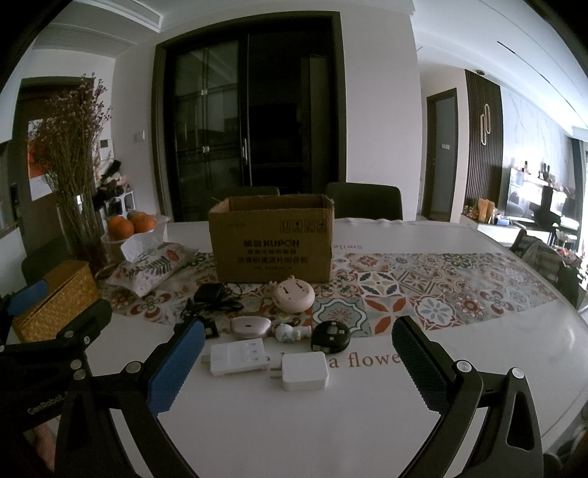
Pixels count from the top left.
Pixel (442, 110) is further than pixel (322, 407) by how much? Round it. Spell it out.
two hundred twenty-three centimetres

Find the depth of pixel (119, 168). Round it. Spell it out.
one hundred fifty-two centimetres

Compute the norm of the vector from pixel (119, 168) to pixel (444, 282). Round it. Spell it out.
two hundred forty-two centimetres

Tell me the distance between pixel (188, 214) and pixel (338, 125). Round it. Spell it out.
one hundred forty-five centimetres

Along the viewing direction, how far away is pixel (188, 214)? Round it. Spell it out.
one hundred eighty-four centimetres

